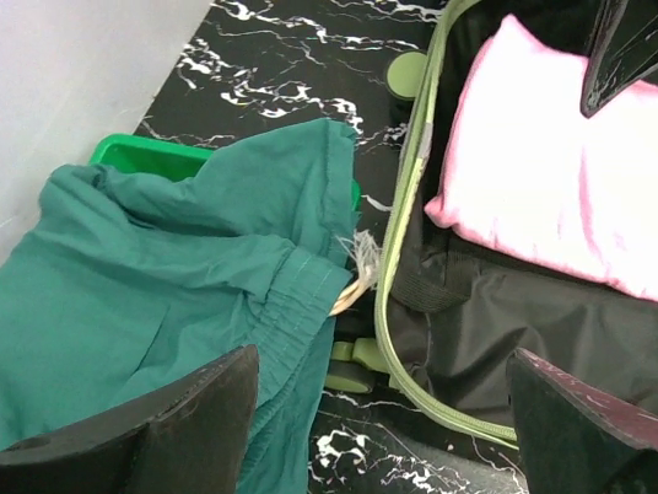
Distance from the claw tips to the teal garment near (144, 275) is estimated at 25.0 cm.
